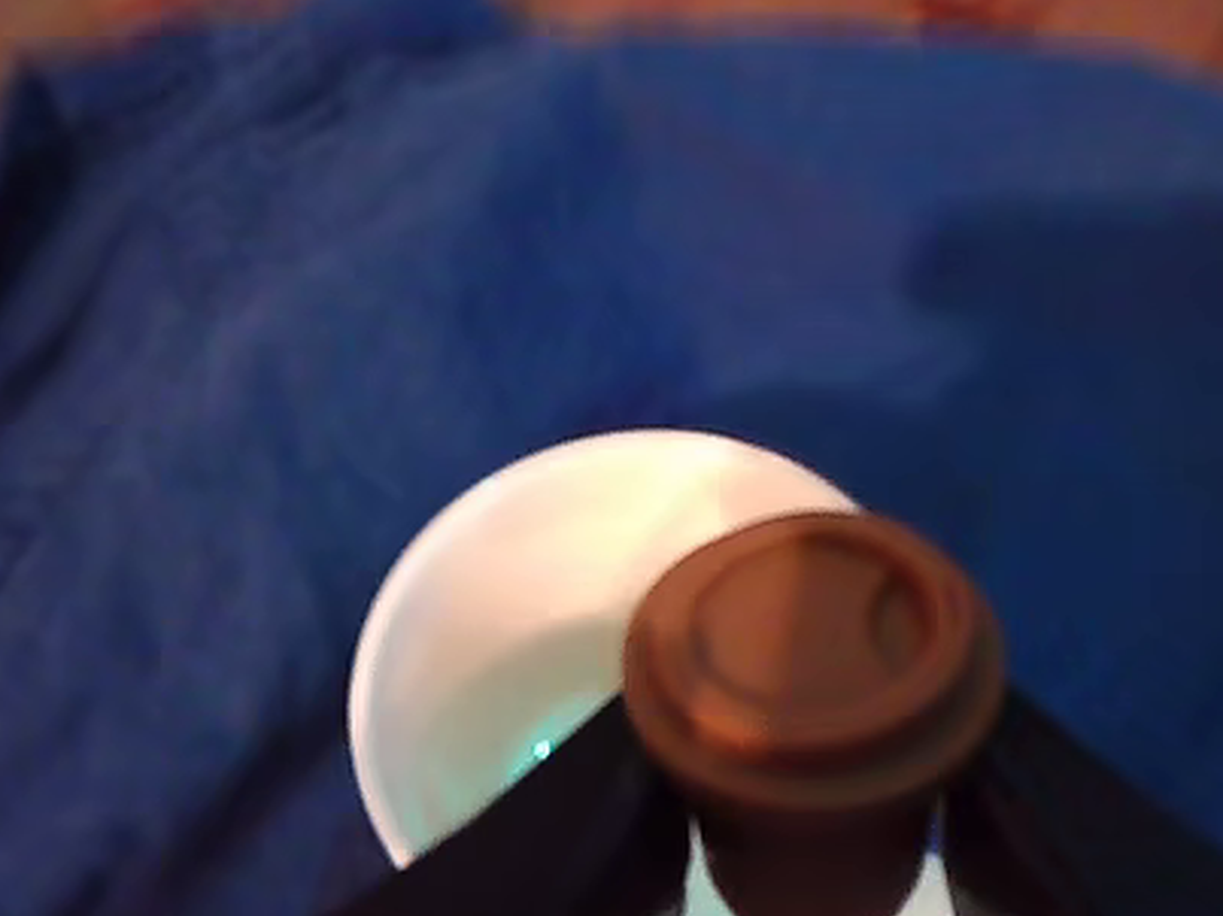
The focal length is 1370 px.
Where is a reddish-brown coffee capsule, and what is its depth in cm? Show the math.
Pixel: (814, 671)
Opposite edges: (741, 531), (915, 871)
Apparent span = sqrt((915 - 741)**2 + (871 - 531)**2) = 382 px
Actual span ~ 3.0 cm
Depth = focal length * actual span / apparent span = 1370 * 3.0 / 382 = 10.8 cm
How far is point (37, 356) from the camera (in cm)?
29.1
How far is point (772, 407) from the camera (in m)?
0.307
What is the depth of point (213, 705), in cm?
21.9
